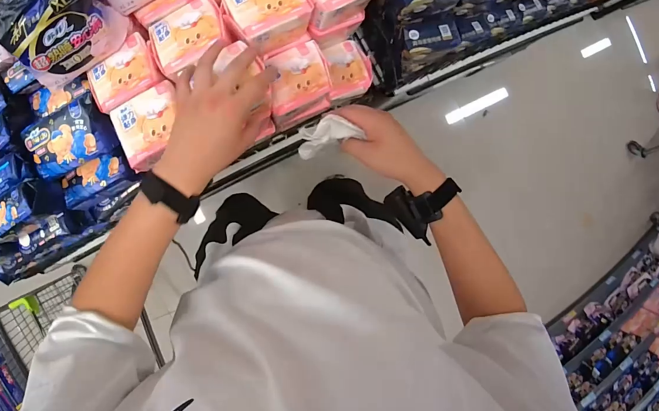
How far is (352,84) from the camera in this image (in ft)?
2.061

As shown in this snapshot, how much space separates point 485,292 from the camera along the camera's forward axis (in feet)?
1.285

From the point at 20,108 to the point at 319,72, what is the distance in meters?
0.514

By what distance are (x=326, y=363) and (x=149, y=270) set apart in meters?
0.225

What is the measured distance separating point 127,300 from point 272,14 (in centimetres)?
40.0

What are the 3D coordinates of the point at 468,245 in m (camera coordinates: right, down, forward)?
(0.165, 0.046, 0.402)

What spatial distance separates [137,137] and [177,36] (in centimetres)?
15.1

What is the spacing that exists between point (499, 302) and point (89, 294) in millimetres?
468

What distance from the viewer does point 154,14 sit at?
41.7 centimetres

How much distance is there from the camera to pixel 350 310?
0.982 feet

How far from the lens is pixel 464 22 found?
64.0cm

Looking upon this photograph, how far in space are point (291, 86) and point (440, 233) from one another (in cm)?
30.6

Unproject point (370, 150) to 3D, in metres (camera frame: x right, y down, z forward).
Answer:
(0.051, -0.066, 0.437)

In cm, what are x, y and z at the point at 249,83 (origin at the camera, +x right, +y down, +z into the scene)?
(-8.6, -13.7, 38.2)

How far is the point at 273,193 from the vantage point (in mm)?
1464

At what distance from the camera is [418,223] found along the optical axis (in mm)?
467

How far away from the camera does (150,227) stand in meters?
0.336

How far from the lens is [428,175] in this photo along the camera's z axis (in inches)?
16.96
